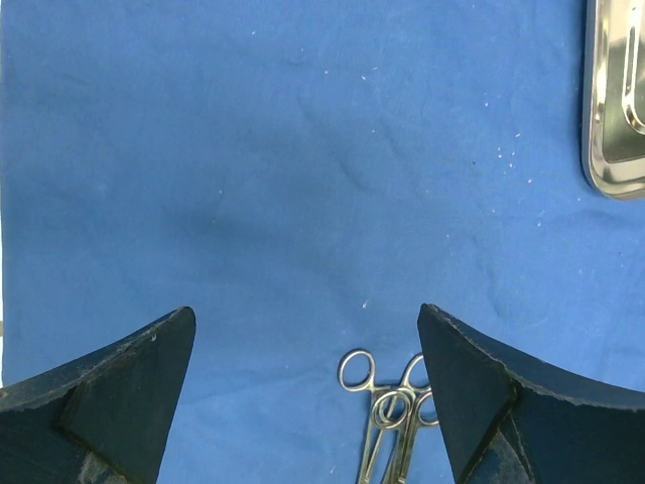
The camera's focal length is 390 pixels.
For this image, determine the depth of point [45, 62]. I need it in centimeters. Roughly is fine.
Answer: 17 cm.
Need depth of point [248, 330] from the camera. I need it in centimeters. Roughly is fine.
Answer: 22 cm.
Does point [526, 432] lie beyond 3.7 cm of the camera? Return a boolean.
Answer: True
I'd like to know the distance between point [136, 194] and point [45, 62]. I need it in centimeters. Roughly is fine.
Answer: 7 cm.
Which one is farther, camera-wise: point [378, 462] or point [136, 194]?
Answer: Point [378, 462].
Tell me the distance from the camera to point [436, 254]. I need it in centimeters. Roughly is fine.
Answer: 23 cm.
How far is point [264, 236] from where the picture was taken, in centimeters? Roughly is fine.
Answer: 21 cm.
